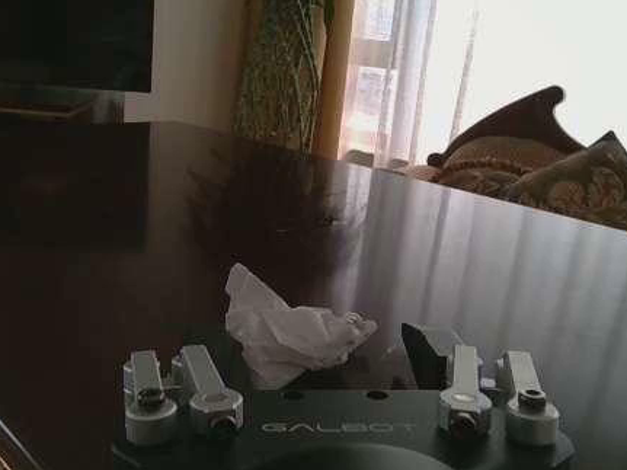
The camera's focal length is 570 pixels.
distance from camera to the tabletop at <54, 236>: 31.2 centimeters
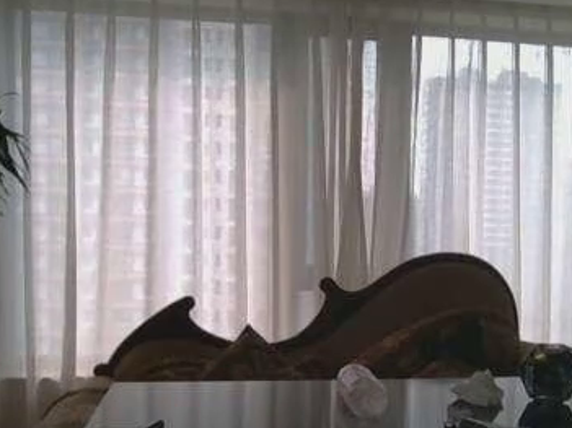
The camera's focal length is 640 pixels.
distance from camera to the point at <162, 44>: 301.1 centimeters
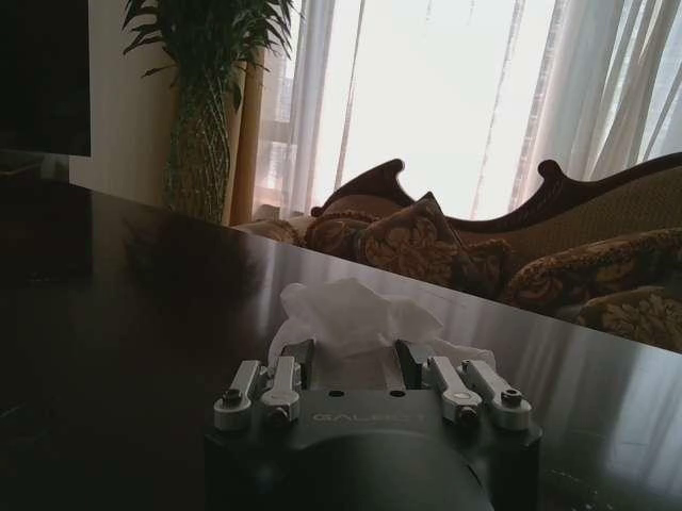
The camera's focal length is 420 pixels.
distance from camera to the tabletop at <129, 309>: 25.9 centimeters
